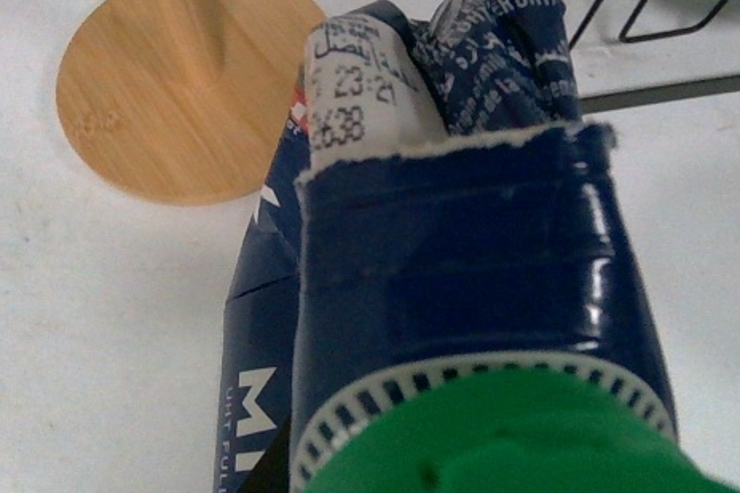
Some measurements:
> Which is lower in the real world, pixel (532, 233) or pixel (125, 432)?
pixel (125, 432)
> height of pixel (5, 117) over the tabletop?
roughly 0.0 centimeters
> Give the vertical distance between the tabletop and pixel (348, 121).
roughly 19.9 centimeters
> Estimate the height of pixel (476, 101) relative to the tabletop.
roughly 19.5 centimeters
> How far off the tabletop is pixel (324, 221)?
roughly 19.7 centimeters
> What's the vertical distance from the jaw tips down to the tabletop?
roughly 14.7 centimeters
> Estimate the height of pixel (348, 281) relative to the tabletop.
roughly 19.6 centimeters
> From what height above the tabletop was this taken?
roughly 24.7 centimeters
